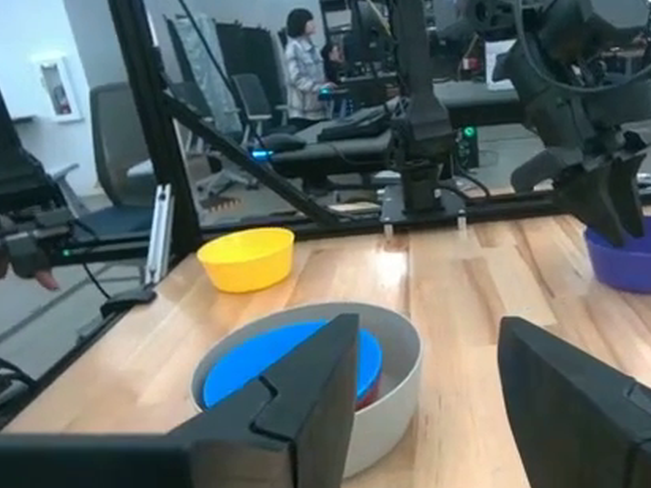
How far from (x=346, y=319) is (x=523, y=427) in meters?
0.038

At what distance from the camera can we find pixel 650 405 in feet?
0.205

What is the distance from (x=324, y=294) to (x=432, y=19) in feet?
1.300

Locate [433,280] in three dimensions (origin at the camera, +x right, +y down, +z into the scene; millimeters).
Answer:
(126, 42, 579)

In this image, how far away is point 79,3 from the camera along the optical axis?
420.3 cm

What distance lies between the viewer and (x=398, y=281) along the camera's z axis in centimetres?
59.0

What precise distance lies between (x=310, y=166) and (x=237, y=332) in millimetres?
786

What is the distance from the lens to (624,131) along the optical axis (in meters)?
0.431

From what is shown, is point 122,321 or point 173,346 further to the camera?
point 122,321

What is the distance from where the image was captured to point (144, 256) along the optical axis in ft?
2.749

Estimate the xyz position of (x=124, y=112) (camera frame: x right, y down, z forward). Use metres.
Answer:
(-0.903, -0.597, 2.459)

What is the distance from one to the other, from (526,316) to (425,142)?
1.014 ft

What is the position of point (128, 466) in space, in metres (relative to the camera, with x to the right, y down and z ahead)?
(-0.013, 0.015, 0.035)

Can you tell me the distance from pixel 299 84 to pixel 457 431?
386.4 centimetres

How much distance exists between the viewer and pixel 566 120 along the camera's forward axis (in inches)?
16.78

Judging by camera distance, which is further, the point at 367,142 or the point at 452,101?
the point at 367,142

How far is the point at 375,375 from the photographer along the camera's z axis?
1.038 ft

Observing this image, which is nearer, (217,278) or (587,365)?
(587,365)

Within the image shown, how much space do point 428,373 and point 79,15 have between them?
15.361ft

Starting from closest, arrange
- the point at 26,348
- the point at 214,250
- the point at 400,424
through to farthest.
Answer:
1. the point at 400,424
2. the point at 214,250
3. the point at 26,348

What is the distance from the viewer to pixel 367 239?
2.448ft

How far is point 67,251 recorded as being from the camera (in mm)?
872

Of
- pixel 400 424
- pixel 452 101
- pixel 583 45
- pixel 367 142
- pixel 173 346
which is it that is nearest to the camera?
pixel 400 424
